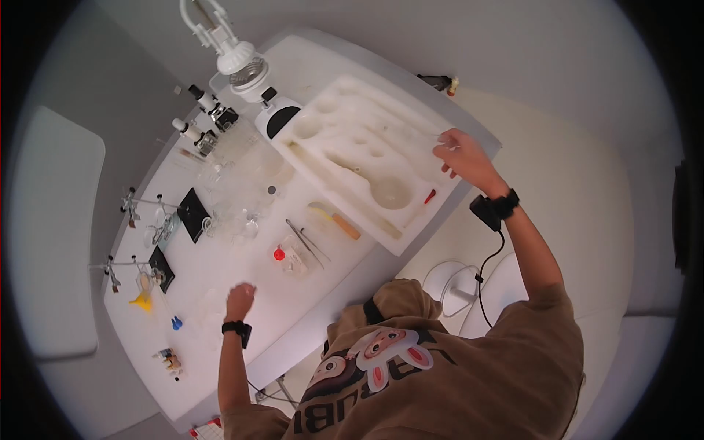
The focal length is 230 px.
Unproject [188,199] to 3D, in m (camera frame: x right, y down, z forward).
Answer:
(-0.633, -0.077, 0.738)

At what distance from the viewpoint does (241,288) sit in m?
0.520

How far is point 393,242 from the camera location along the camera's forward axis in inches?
19.31

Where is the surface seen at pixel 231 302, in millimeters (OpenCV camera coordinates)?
(-296, 216, 494)

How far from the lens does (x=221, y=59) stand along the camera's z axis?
36.3 cm

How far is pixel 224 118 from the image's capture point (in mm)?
672

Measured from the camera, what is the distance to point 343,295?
63.6 centimetres

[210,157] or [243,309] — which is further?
[210,157]

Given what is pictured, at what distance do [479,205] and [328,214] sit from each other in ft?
1.422

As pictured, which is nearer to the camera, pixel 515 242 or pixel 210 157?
pixel 515 242

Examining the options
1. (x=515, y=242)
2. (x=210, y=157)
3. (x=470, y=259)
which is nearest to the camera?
(x=515, y=242)

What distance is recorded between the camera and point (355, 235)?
64.1 centimetres

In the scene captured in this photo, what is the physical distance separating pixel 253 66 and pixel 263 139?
0.930 feet

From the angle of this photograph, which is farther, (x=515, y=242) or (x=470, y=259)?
(x=470, y=259)

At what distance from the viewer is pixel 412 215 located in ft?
1.605

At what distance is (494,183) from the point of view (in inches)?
11.56

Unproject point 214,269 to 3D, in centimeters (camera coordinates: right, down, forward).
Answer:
(-46.4, 17.9, 68.0)

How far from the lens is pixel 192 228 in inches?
28.63

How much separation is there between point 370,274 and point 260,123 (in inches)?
24.84

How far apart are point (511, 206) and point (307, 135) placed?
485 millimetres

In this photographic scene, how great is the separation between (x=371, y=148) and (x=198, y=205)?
681 millimetres

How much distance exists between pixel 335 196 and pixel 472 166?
313 millimetres

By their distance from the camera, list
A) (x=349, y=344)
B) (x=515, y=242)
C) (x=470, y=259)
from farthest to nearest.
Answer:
(x=470, y=259) > (x=349, y=344) > (x=515, y=242)
